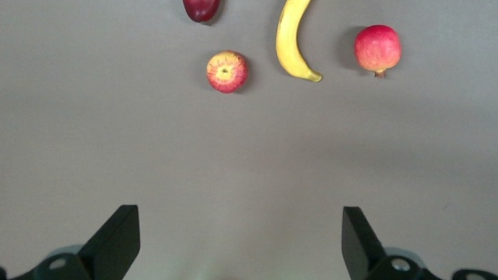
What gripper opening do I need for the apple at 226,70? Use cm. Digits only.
6.8
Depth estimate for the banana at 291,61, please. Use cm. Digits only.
59.9
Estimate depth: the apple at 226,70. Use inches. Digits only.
23.0
